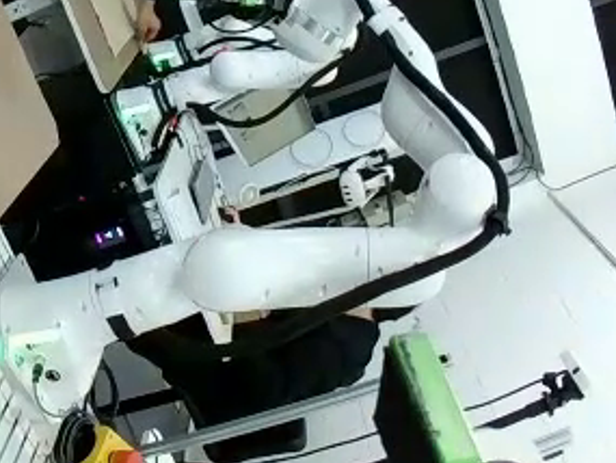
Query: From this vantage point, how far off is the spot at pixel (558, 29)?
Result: 4.67m
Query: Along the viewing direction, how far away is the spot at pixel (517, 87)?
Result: 4.90m
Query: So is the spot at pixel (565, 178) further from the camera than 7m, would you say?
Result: no
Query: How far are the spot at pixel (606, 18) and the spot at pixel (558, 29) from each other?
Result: 0.35m
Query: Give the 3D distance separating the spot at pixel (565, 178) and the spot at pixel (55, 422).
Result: 4.53m
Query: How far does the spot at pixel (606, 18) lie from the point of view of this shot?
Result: 4.68m
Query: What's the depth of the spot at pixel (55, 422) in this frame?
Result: 1.10m
